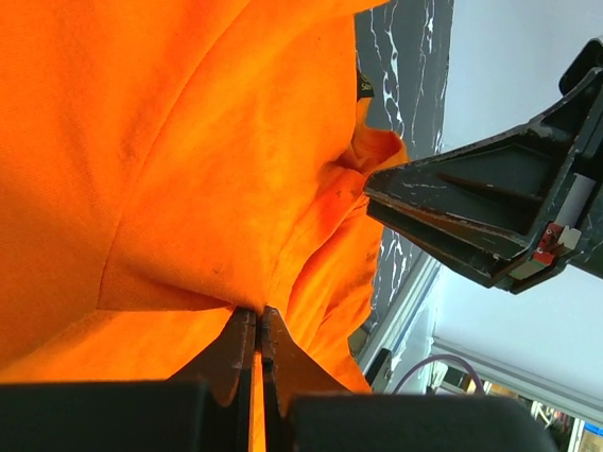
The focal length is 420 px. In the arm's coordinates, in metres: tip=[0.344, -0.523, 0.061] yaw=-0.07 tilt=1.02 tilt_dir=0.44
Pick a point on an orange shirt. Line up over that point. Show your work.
Orange shirt: at (147, 169)
Spot straight below the gripper: (223, 297)
Error right in the picture ≈ -0.022 m
Error up in the picture ≈ 0.053 m
Picture right, in the arm's axes = (cos(yaw), sin(yaw)) = (cos(-0.07), sin(-0.07)) = (0.998, -0.070)
Picture up, in the arm's axes = (-sin(yaw), cos(yaw)) = (0.070, 0.998)
Move = error right · picture right + error up · picture up = -0.022 · (0.998, -0.070) + 0.053 · (0.070, 0.998) = (-0.018, 0.054) m
New position = tip + move = (0.344, -0.523) + (-0.018, 0.054) = (0.326, -0.469) m
Length of the move = √((-0.018)² + 0.054²) = 0.057 m
Lined up to begin with (within 0.02 m)? 0.057 ≥ 0.02, so no
